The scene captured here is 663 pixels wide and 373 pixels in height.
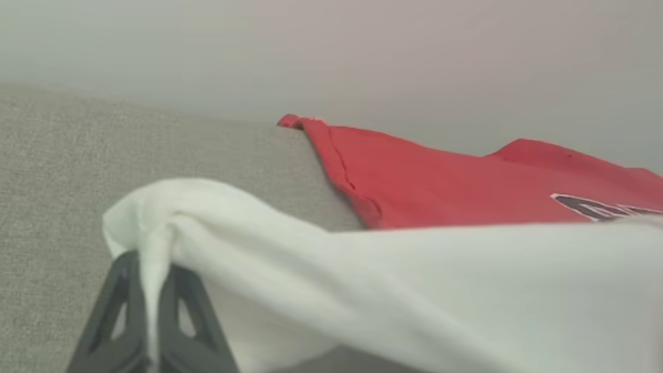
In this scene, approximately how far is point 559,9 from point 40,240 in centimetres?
45.0

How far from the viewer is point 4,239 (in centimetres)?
19.3

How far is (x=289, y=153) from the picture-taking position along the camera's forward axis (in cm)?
32.7

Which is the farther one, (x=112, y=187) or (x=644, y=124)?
(x=644, y=124)

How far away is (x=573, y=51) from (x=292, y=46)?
23.5 centimetres

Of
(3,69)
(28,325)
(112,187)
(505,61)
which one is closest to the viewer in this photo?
(28,325)

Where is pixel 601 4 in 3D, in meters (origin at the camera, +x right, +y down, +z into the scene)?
(0.207, -0.143, 0.507)

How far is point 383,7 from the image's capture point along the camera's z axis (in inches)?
18.65

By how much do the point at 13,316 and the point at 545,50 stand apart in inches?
18.89

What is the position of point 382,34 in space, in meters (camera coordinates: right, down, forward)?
(0.039, -0.125, 0.487)

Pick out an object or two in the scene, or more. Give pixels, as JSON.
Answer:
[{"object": "sleeve", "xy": [470, 321]}]

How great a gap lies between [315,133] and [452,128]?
226 mm

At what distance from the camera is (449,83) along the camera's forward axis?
52.5 cm

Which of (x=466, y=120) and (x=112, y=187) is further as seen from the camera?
(x=466, y=120)

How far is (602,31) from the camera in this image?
0.52 metres

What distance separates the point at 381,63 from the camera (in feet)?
1.64

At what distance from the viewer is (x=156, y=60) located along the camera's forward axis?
46.1 centimetres

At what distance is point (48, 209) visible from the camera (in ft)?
0.71
